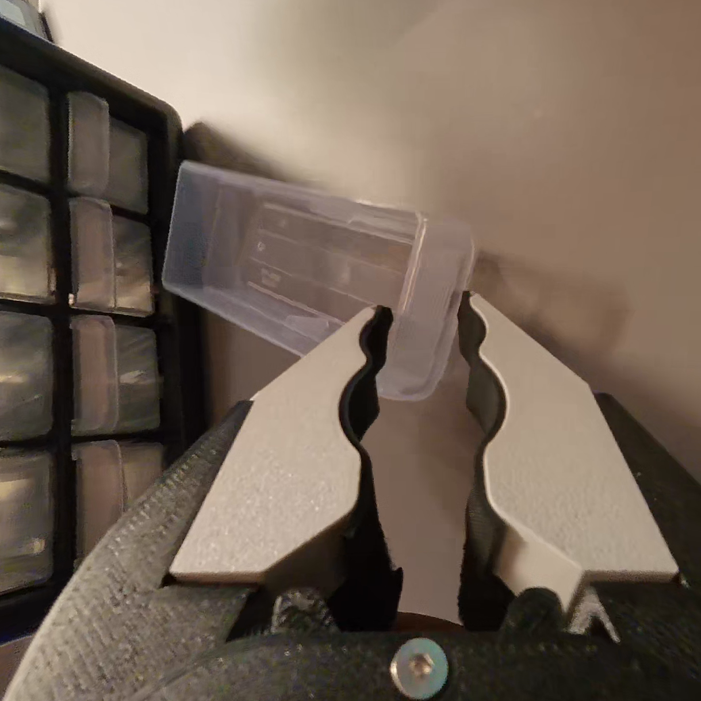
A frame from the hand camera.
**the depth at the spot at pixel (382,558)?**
179 mm

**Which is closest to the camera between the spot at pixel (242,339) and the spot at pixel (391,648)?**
the spot at pixel (391,648)

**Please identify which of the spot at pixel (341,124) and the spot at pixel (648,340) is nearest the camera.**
the spot at pixel (648,340)

